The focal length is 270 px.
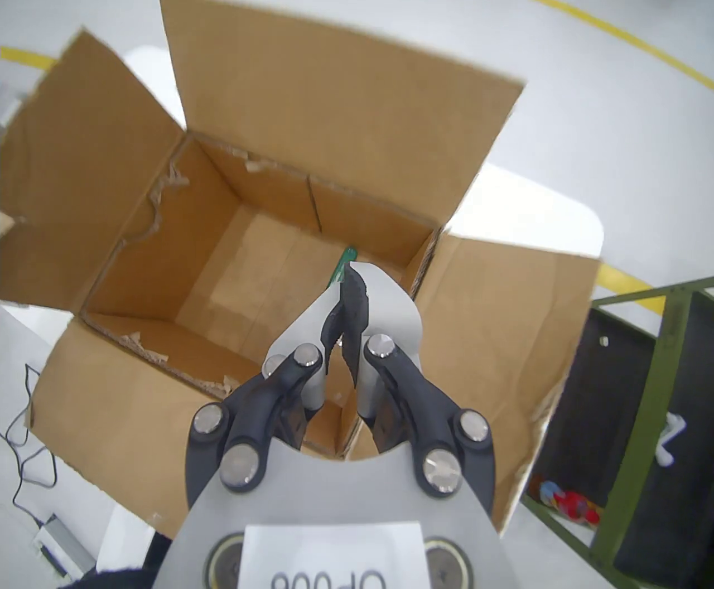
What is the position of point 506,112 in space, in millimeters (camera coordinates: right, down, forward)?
(117, -125, 179)

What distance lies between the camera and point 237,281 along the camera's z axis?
422 millimetres

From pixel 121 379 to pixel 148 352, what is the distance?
30 mm

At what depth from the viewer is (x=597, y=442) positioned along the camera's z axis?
782 millimetres

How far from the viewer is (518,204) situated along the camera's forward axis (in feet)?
1.38

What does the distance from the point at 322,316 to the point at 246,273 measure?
347 mm

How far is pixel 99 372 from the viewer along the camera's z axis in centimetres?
24.2

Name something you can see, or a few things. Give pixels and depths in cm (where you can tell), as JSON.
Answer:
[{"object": "rack", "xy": [641, 390]}, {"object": "box", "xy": [334, 101], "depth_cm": 21.7}, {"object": "wrench handle", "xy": [341, 265]}]

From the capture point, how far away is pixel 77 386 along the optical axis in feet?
0.79

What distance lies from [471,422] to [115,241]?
13.67 inches

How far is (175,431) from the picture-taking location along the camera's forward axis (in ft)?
0.74

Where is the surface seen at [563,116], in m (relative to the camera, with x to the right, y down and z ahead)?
(1.016, -0.789, 1.127)

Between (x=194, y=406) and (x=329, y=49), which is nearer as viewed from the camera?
(x=329, y=49)

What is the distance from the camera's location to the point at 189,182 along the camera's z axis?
1.066 ft

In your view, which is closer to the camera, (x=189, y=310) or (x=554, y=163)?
(x=189, y=310)

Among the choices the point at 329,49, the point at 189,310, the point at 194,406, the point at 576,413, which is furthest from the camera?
the point at 576,413

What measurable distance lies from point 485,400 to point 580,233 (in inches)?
15.44

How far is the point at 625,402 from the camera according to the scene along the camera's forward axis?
800mm
